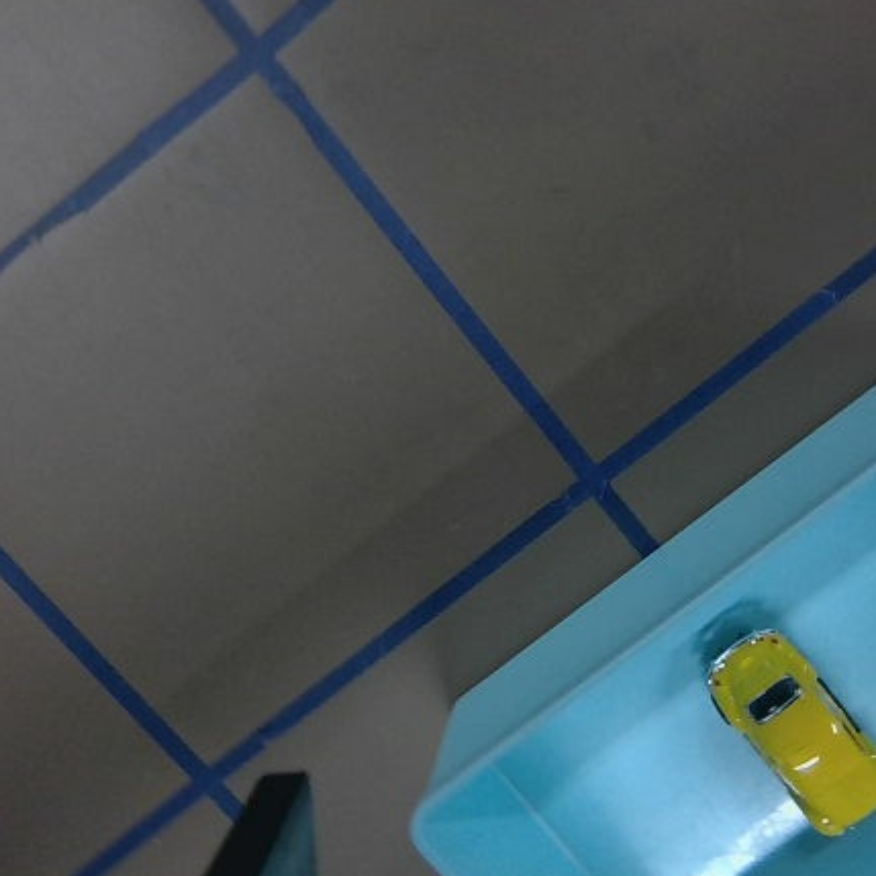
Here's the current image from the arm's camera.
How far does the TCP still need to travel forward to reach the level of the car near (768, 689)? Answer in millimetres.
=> roughly 261 mm
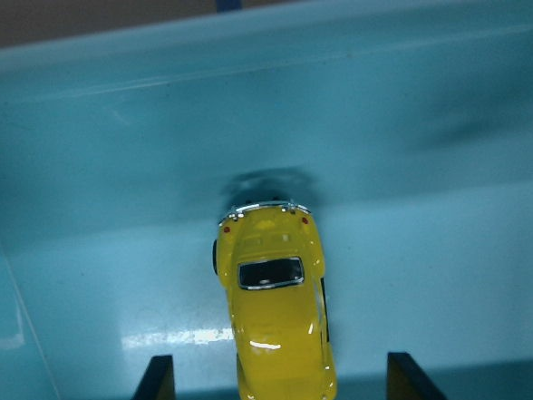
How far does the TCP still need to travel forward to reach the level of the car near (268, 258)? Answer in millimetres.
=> roughly 8 mm
